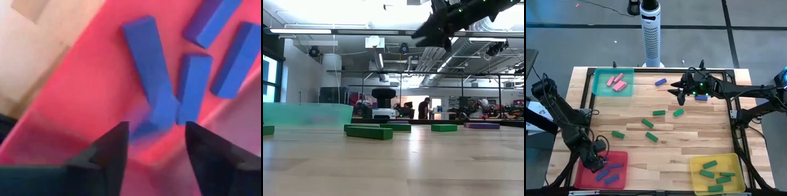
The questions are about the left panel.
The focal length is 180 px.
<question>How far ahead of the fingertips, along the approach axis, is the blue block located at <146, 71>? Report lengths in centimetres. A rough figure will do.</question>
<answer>Roughly 5 cm.</answer>
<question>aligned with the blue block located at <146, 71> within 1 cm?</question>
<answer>No.</answer>
